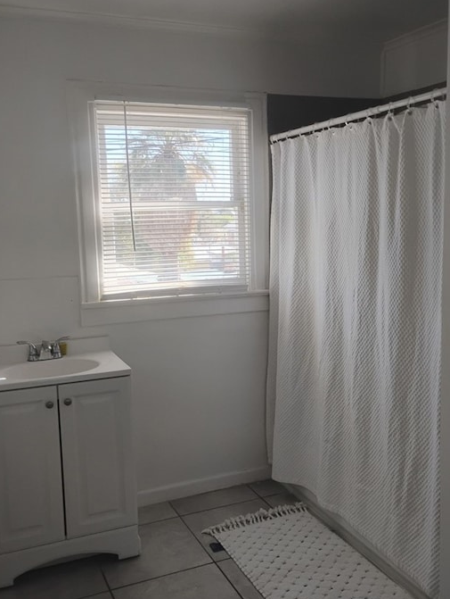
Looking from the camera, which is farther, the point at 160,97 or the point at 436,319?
the point at 160,97

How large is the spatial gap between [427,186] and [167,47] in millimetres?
1584

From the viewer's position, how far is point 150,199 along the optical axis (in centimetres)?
310

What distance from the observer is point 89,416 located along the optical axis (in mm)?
2596

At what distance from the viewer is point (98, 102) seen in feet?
9.67

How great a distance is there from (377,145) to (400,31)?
120cm

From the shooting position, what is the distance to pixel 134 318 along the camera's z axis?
3.11m

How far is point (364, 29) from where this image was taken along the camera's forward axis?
3.20 metres

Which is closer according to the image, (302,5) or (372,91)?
(302,5)

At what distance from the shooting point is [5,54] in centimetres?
276

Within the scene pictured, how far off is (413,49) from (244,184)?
1144 mm

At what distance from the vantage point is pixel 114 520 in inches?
105

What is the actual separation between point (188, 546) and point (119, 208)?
1.64 meters

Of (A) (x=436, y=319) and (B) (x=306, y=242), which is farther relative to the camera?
(B) (x=306, y=242)

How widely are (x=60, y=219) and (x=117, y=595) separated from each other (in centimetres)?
167

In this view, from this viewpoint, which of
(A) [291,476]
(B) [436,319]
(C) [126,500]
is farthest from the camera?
(A) [291,476]

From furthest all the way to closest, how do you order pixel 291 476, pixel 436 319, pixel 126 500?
pixel 291 476 > pixel 126 500 > pixel 436 319

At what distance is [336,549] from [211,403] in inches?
39.7

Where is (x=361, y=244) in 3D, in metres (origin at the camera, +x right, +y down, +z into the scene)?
(0.56, -0.23, 2.52)

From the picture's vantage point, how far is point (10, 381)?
8.26ft

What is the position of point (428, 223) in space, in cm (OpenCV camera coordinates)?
(73, -27, 217)

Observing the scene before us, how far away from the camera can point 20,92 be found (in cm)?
280

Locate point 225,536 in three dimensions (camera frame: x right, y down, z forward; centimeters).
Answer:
(0, 111, 286)
